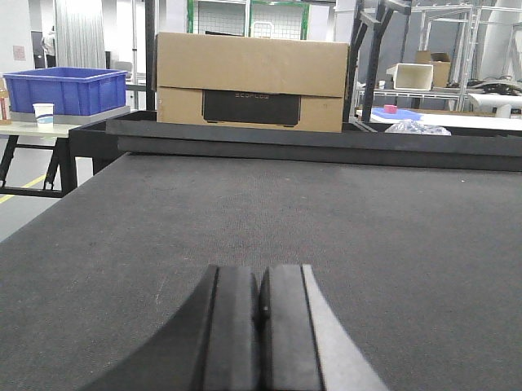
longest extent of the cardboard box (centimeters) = 44.0
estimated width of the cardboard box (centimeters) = 21.3
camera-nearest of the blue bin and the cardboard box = cardboard box
